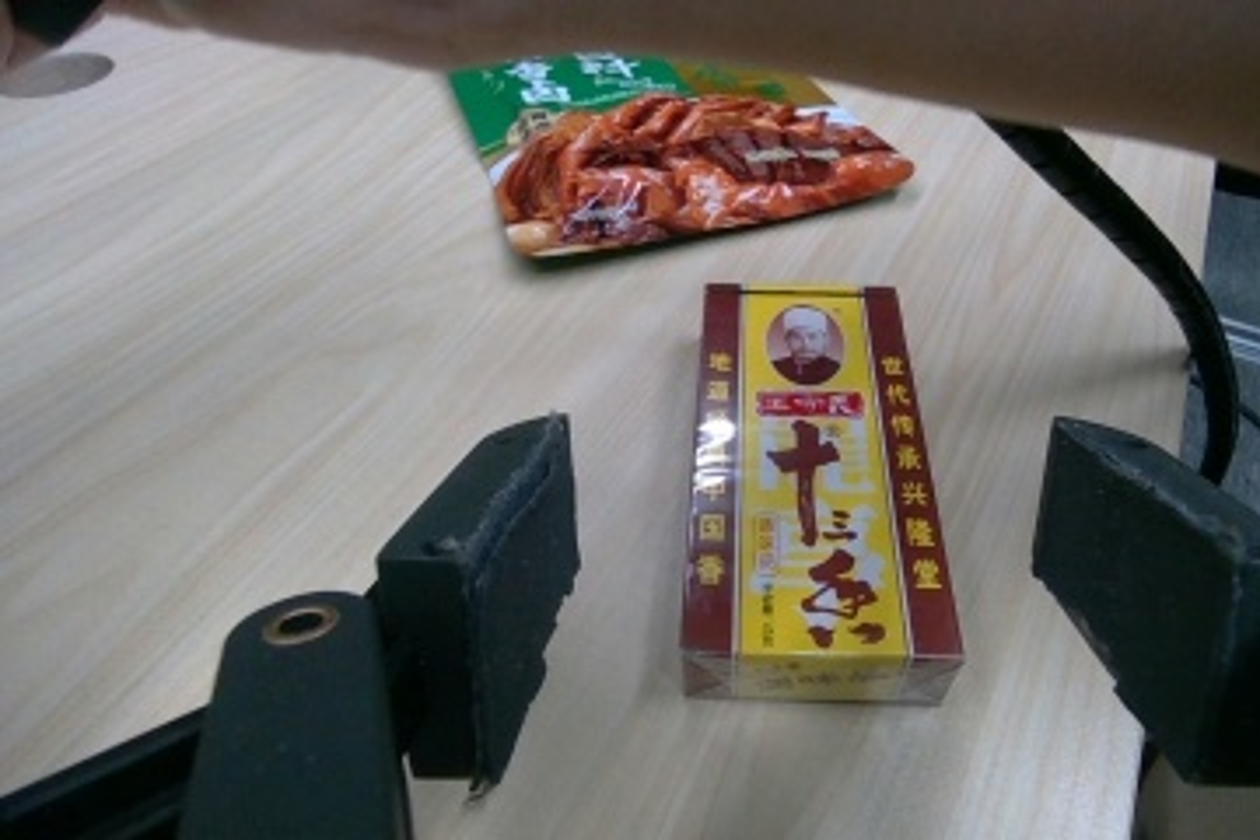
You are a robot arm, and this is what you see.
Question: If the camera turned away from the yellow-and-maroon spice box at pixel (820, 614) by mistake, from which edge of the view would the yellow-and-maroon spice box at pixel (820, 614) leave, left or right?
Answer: right

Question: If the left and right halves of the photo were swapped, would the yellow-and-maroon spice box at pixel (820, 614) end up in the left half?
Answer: yes

